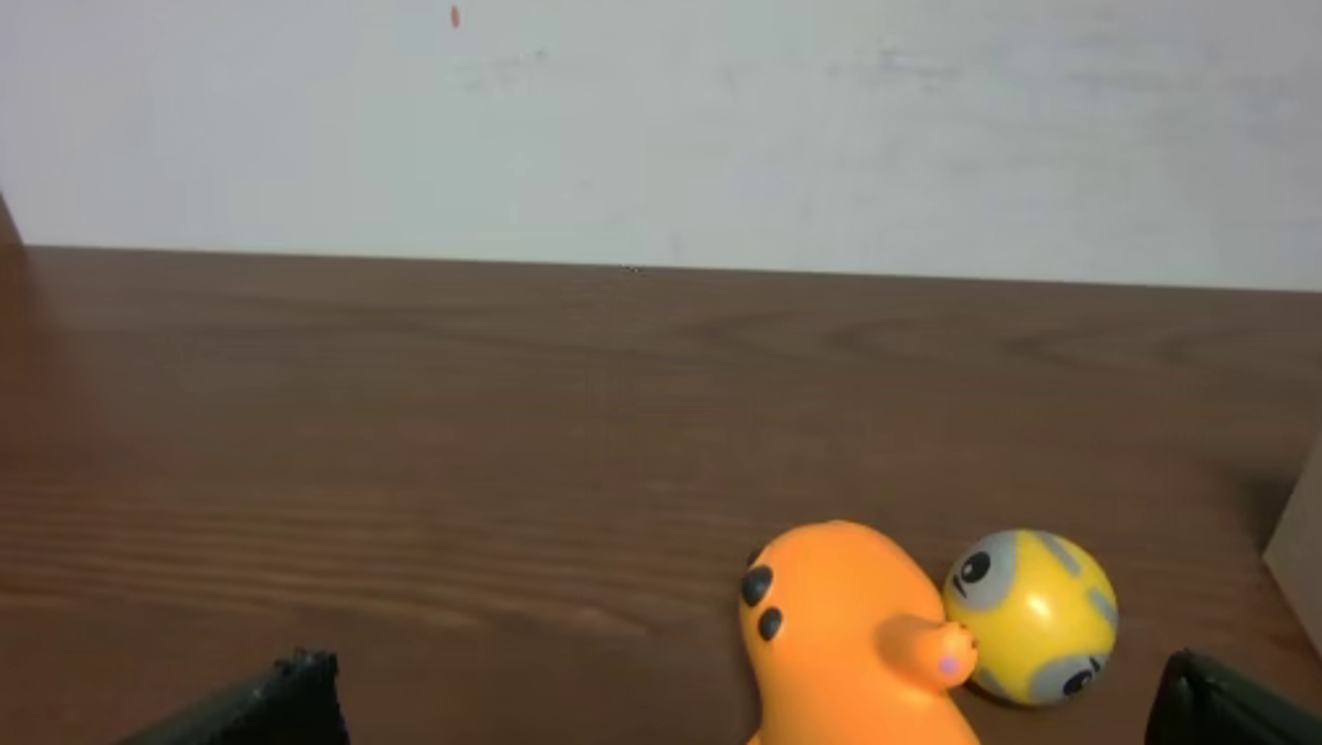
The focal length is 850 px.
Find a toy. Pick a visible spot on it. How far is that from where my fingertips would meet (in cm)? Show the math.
Where the fingertips would meet: pixel (725, 702), depth ≈ 9.5 cm
Toy: pixel (1028, 586), depth ≈ 28.1 cm
Ahead = object depth - fingertip depth = 28.1 - 9.5 = 18.6 cm
Right of the fingertips ≈ 9.8 cm
Down from the fingertips ≈ 2.7 cm
Total distance = √(ahead² + right² + down²) = √(18.6² + 9.8² + 2.7²) = 21.2 cm
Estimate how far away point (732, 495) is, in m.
0.392
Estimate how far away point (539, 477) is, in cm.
39.9
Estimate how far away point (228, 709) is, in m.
0.078
